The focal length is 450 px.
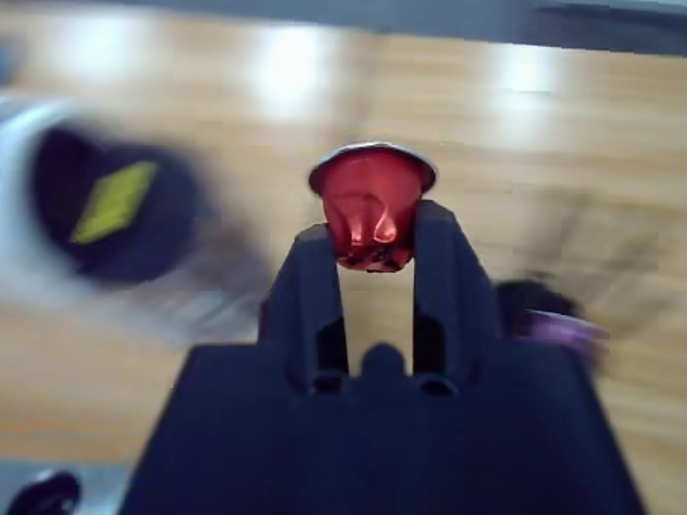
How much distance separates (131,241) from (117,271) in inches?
0.73

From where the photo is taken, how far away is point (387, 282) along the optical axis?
0.409m

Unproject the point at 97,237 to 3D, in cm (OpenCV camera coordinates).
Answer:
(-13.8, -1.2, 26.6)

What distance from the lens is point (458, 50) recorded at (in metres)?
0.517

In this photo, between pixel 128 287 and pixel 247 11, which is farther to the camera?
pixel 247 11

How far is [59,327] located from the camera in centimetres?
43.2

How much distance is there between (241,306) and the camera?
1.173ft

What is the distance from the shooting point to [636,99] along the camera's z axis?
0.458 m

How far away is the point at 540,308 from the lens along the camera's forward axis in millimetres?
369

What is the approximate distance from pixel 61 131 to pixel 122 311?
11.0 centimetres

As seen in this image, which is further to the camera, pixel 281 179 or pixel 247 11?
pixel 247 11

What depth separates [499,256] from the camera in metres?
0.406

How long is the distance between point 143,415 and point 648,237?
1.541 feet

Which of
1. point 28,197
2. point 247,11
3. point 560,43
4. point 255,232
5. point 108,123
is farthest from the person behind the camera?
point 247,11

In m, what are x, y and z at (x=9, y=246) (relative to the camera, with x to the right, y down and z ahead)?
(-0.166, -0.006, 0.237)

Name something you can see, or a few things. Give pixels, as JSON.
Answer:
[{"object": "red capsule", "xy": [370, 203]}]

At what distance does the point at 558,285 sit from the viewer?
38.8 cm

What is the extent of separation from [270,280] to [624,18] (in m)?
1.680
